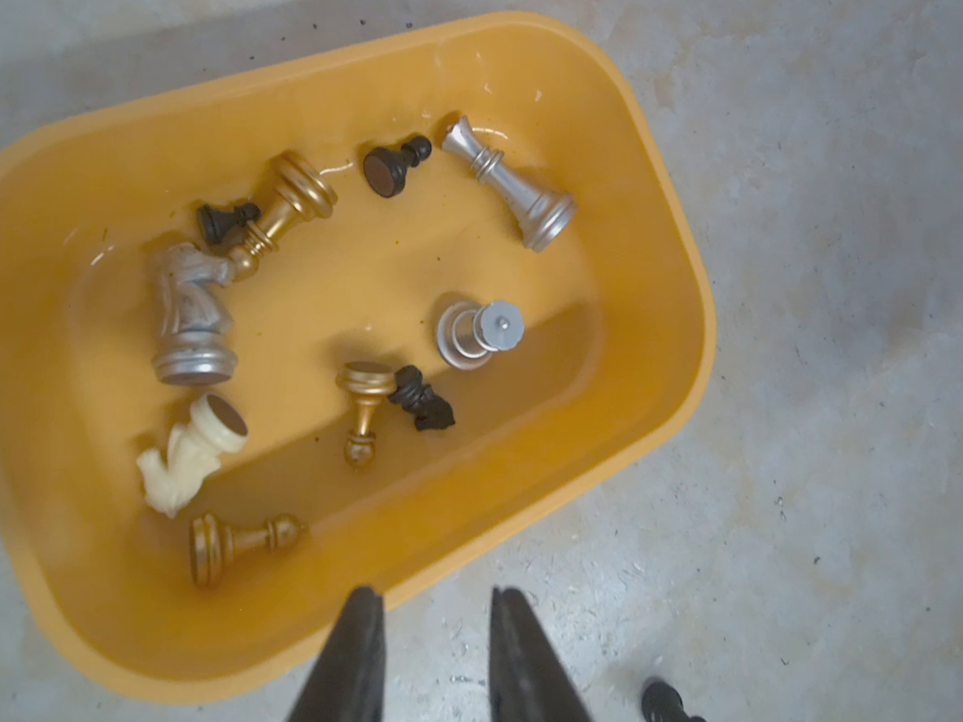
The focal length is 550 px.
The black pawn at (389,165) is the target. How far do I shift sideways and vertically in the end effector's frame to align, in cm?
1.1 cm to the left / 2.7 cm up
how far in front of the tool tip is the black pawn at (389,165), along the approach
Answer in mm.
169 mm
